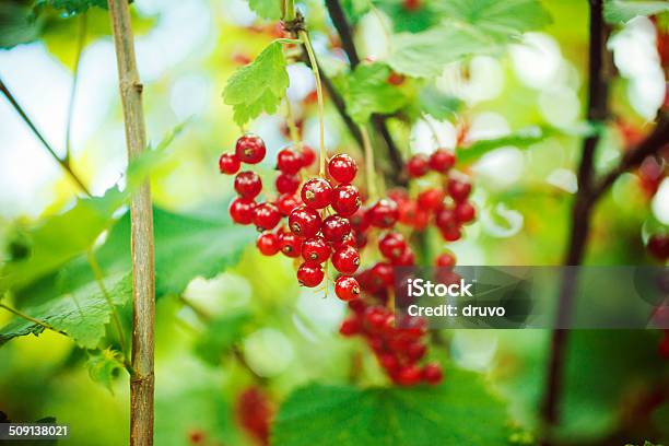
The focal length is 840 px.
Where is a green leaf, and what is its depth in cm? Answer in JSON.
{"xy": [180, 248], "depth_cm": 32.7}
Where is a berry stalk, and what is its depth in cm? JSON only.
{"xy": [320, 100], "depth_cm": 24.1}
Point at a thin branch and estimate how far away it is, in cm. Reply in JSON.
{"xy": [74, 82], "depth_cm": 31.1}
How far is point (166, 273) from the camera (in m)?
0.305
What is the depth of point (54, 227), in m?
0.235
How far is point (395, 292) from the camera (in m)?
0.301
